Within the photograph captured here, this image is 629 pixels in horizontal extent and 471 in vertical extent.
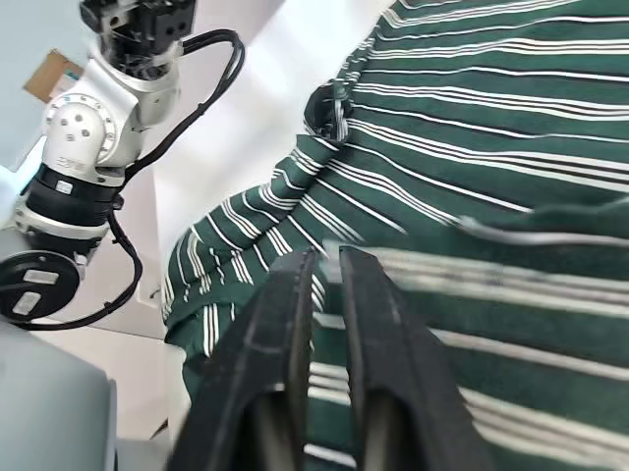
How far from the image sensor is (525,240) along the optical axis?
0.113 m

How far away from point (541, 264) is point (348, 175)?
0.144 meters

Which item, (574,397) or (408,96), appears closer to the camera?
(574,397)

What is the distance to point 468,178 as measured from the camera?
0.502 ft

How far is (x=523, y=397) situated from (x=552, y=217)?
6.6 centimetres

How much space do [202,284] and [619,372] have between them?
265 millimetres

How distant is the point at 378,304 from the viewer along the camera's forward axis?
67 mm

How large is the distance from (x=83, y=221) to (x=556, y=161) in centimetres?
33.1

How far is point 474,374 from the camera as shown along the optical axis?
0.106m

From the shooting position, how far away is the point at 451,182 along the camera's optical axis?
0.160 meters

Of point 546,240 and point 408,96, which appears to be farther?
point 408,96

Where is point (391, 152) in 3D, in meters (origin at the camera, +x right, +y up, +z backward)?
(0.053, 0.067, -0.206)

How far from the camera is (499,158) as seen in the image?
14.6 cm

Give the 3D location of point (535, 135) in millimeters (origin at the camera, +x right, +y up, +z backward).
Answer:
(104, 53, -140)

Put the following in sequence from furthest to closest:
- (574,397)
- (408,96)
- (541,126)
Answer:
(408,96) > (541,126) > (574,397)

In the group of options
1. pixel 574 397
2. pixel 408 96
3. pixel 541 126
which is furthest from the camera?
pixel 408 96

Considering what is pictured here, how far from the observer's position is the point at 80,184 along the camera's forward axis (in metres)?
0.249

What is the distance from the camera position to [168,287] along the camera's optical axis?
0.983 feet

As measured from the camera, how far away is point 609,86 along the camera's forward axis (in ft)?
0.422

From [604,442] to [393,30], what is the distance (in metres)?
0.337

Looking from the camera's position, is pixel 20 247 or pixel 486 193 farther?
pixel 20 247

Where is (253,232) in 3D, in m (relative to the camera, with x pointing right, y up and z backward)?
(-0.054, 0.016, -0.262)
